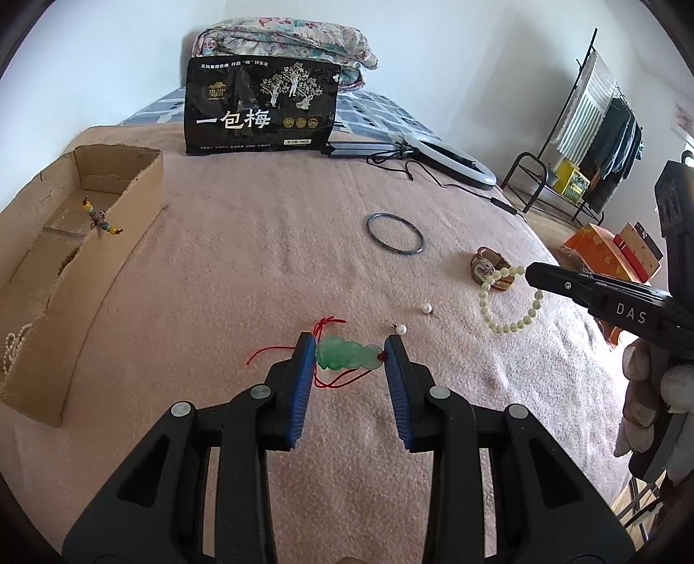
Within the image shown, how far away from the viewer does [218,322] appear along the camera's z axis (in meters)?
0.169

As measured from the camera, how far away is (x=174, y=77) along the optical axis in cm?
62.0

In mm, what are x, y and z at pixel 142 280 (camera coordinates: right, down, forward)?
(-166, 5, 169)

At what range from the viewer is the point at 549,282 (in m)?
0.150

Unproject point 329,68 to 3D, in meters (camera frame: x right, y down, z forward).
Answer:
(-0.027, -0.313, 0.321)

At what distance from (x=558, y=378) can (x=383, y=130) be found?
70.5cm

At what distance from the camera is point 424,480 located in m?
0.128

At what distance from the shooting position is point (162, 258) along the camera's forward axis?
18.9 cm

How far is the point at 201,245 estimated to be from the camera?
21.2cm

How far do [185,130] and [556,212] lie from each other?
2833 mm

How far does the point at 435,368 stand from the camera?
191mm

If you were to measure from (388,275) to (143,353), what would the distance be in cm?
21.5

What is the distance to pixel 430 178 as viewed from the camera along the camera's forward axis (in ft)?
1.504

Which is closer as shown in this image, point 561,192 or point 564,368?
point 564,368

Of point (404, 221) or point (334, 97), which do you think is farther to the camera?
point (334, 97)

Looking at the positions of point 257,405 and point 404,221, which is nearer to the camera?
point 257,405

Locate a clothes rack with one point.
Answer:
(599, 130)

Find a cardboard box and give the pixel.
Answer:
(65, 260)

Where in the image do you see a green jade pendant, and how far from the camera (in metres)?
(347, 354), 0.114 metres

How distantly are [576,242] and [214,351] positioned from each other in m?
1.855
